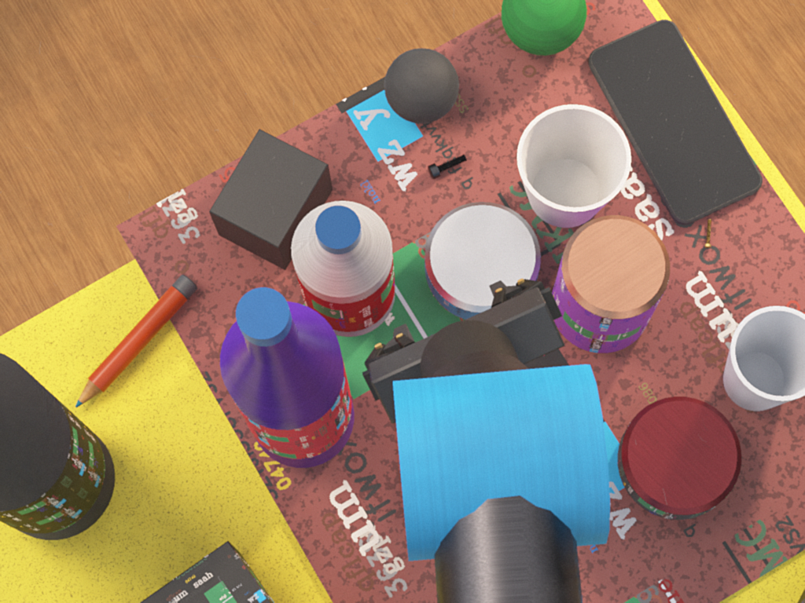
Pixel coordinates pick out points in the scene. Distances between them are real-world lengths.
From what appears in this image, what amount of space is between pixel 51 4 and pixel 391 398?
4.667 ft

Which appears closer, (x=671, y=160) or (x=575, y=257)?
(x=575, y=257)

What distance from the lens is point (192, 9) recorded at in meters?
2.24

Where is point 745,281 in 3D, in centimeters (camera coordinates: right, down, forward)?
(25.7, -1.5, 122.3)

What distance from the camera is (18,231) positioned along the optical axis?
7.091ft

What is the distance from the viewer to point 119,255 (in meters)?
2.15

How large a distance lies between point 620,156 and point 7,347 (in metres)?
0.47

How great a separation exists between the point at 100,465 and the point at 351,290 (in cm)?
21.7

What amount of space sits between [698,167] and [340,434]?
0.34 meters

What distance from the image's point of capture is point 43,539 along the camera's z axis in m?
1.18

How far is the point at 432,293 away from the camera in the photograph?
1.22 m

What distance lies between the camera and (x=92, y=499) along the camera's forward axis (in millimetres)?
1140

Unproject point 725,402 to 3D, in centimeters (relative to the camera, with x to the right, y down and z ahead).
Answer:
(23.7, 7.4, 120.0)

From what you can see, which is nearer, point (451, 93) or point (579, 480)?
point (579, 480)

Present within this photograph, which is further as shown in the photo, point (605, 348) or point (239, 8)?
point (239, 8)

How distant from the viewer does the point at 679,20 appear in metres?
2.23

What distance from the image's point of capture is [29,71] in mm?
2220
